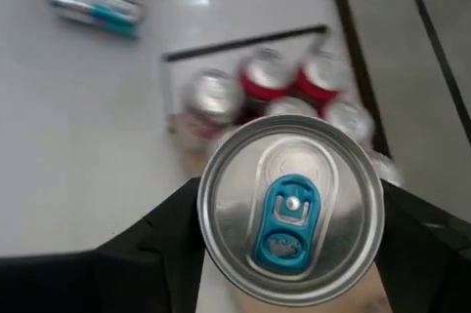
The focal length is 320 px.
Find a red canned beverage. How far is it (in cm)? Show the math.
Pixel: (265, 67)
Opposite edges: (244, 93), (286, 62)
Span in pixels = √((286 − 244)² + (93 − 62)²) = 52 px
Physical span ≈ 6.1 cm
Distance = focal length × physical span / span in pixels = 320 × 6.1 / 52 = 37.5 cm
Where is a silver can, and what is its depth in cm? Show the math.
Pixel: (290, 201)
Opposite edges: (198, 210), (383, 210)
Span in pixels = 383 − 198 = 185 px
Physical span ≈ 5.1 cm
Distance = focal length × physical span / span in pixels = 320 × 5.1 / 185 = 8.8 cm
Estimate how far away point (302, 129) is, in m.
0.094
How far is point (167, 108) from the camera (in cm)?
49.9
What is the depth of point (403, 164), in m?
1.560
